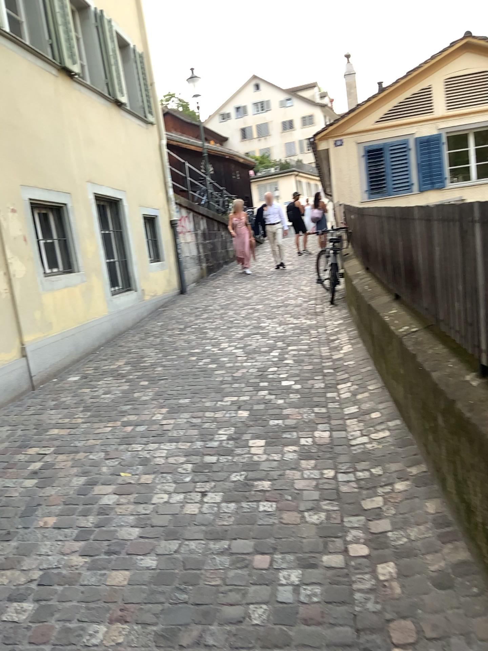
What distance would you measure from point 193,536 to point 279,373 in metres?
2.33

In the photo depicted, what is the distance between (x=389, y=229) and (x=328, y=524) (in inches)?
79.8

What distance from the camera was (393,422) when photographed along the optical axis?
3.28 m

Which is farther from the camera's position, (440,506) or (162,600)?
(440,506)

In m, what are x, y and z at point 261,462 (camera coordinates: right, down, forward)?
(0.10, 0.79, 3.10)

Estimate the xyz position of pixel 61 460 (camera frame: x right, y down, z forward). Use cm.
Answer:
(-115, 85, 338)

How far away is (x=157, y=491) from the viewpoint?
2.89 metres

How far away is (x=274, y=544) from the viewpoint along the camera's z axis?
7.70ft

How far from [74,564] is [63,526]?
0.34 meters

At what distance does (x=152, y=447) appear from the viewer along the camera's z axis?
3.44m

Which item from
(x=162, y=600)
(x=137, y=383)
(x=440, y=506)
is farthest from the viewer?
(x=137, y=383)

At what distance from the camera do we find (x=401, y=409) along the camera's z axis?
321 cm

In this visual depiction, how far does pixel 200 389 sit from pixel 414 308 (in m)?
2.00

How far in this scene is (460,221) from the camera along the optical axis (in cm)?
210

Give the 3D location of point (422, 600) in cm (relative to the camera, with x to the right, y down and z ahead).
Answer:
(62, 97, 191)

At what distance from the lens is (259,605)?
2.00m

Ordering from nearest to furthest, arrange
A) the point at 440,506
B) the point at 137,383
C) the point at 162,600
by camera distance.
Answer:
the point at 162,600
the point at 440,506
the point at 137,383

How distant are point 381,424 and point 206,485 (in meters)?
1.14

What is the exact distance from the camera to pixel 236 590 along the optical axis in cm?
209

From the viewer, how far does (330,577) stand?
2.11 metres

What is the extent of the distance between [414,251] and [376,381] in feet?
4.63

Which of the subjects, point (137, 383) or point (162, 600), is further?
point (137, 383)
